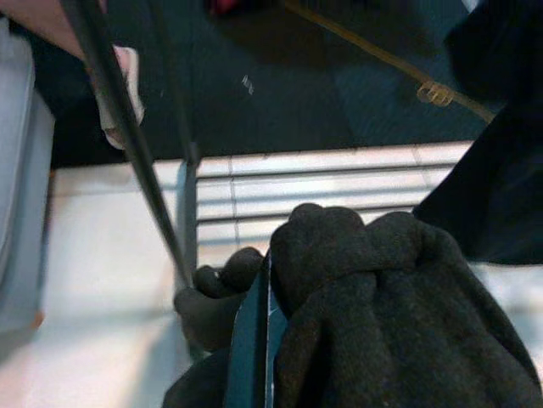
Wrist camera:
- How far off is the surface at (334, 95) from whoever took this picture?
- 1048 mm
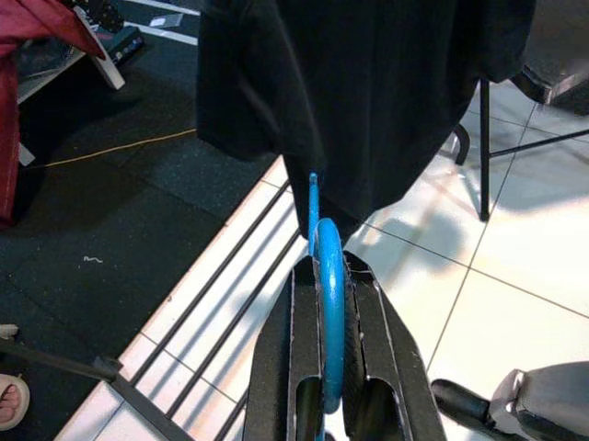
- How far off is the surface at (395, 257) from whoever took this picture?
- 939 mm
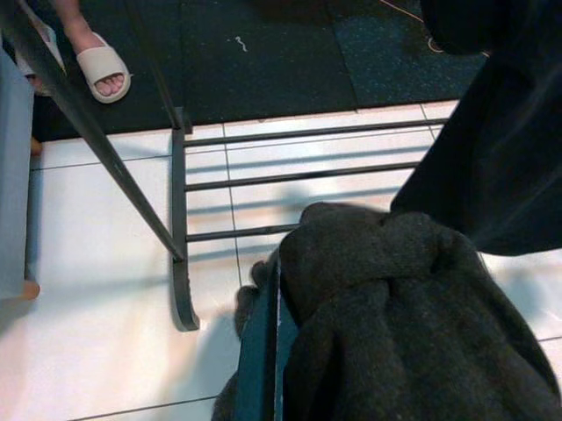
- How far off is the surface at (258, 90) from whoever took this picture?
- 943 mm
